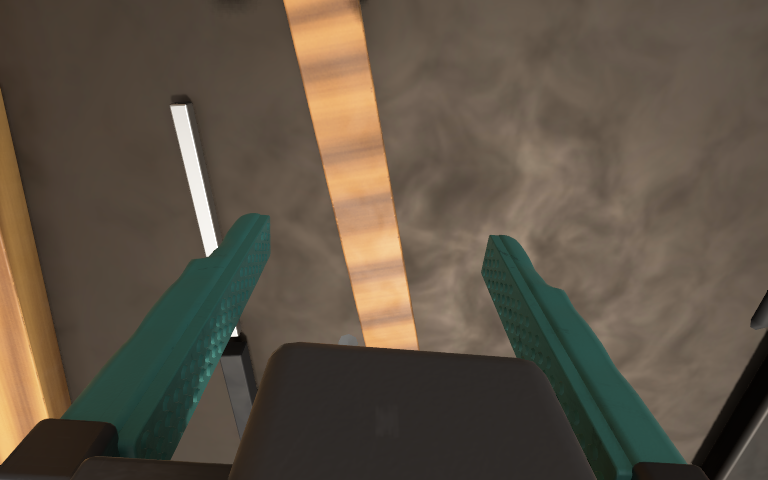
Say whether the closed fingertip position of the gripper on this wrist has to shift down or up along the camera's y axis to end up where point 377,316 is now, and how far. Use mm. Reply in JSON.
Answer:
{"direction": "down", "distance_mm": 68}

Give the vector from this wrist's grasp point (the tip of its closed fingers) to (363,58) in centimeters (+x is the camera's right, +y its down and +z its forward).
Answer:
(-1.3, -13.0, 14.5)

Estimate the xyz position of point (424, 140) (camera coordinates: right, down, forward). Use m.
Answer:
(0.033, -0.082, 0.366)

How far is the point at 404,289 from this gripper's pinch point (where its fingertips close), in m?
0.233

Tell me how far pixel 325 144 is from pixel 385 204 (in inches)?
2.65

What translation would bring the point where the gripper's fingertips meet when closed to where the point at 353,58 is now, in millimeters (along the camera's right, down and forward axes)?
(-20, -130, 145)

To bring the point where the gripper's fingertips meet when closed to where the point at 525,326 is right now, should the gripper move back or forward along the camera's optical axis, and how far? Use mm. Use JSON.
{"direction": "back", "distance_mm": 45}

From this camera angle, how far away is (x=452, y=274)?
1.380 feet

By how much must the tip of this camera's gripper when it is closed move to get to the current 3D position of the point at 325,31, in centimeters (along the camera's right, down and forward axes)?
(-3.8, -14.5, 13.7)

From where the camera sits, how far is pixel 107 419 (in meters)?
0.075

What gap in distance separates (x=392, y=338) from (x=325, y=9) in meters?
0.280

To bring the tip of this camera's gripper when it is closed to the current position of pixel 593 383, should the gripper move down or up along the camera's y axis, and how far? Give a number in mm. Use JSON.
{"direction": "down", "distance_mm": 29}

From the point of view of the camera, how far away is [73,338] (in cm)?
44.5

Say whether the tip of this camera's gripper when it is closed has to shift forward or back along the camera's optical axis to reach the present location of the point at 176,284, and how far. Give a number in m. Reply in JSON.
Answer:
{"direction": "back", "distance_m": 0.054}

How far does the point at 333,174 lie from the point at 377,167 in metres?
0.035

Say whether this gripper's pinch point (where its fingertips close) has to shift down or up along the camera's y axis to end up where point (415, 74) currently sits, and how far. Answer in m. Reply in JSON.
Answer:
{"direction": "up", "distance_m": 0.129}

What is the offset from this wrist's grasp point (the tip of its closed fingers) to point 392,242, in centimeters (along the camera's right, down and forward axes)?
(0.9, 0.0, 20.8)

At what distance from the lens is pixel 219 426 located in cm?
50.1

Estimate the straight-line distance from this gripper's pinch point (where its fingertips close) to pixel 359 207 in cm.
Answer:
19.6

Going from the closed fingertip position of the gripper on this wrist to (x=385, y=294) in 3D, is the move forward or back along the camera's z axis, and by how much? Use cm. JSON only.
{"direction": "forward", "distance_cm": 23.0}
